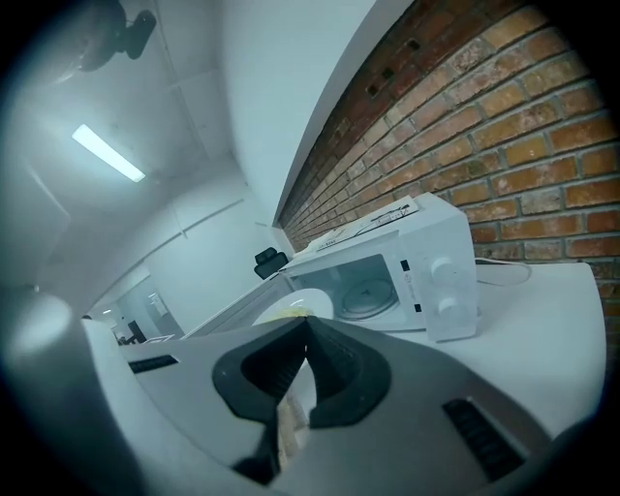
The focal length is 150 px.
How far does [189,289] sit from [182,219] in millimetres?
1251

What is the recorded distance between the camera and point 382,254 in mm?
245

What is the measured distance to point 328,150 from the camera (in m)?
0.63

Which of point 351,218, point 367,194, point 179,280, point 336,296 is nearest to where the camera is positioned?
point 336,296

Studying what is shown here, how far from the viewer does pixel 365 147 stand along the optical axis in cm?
46.9

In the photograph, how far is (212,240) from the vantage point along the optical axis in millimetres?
2280

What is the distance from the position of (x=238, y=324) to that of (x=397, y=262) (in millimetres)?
376

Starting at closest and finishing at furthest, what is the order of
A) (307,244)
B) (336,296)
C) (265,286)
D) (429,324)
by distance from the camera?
(429,324) → (265,286) → (336,296) → (307,244)

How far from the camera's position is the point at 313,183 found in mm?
921

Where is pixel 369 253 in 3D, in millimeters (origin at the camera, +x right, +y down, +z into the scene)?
(110, 12, 259)

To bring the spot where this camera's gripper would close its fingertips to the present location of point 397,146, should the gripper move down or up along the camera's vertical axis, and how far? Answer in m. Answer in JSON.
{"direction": "up", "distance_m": 0.369}

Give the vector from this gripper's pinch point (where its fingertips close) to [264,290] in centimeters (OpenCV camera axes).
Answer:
(-11.5, 6.5, 27.6)

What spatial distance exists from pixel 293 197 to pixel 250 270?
5.487ft

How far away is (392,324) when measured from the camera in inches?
11.25

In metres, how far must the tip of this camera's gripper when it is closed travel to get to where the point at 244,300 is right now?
0.29

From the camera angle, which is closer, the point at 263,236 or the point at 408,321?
the point at 408,321

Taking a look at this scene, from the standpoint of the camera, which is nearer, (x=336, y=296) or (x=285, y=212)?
(x=336, y=296)

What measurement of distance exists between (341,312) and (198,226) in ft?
9.14

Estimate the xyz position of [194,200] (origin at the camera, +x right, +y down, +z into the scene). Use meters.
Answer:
(-2.093, -0.853, 2.190)

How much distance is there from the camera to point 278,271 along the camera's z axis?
428mm

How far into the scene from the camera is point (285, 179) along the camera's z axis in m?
0.91

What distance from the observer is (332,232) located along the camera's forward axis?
499 millimetres

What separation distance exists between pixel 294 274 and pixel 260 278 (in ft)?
7.49

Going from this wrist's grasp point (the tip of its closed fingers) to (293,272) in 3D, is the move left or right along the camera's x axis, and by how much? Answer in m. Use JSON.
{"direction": "left", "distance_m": 0.041}

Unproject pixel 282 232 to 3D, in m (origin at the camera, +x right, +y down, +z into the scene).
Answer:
(-0.481, -0.248, 2.534)

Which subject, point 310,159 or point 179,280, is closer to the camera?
point 310,159

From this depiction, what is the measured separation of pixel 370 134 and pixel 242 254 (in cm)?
248.8
